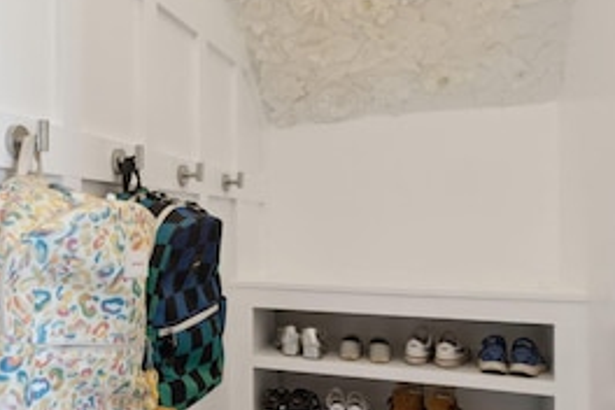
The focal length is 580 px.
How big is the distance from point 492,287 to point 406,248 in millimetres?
278

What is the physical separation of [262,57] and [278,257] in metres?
0.71

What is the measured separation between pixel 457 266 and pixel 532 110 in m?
0.53

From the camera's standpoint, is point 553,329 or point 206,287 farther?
point 553,329

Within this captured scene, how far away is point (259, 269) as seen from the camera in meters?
2.10

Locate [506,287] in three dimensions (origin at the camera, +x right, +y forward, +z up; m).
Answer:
(0.57, 2.05, -0.27)

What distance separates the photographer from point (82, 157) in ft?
3.24

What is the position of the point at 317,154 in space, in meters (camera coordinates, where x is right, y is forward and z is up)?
(0.00, 2.19, 0.17)

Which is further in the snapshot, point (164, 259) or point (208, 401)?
point (208, 401)

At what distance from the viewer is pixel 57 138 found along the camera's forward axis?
0.91m

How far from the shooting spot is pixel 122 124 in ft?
3.81

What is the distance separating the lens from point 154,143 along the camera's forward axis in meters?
1.33

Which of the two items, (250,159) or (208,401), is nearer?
(208,401)

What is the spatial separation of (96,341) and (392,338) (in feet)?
5.10

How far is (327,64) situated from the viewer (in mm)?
1982

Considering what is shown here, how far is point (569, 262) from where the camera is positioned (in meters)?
1.97

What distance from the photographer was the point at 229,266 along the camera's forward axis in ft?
6.15

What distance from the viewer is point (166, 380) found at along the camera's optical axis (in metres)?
1.05

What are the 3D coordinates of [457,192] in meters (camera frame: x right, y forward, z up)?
(0.44, 2.12, 0.03)

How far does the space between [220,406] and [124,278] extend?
3.42ft

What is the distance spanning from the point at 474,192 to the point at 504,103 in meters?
0.29

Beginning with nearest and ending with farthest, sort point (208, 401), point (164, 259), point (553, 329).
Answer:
point (164, 259) < point (208, 401) < point (553, 329)

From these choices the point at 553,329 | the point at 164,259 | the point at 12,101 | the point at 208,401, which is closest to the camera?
the point at 12,101
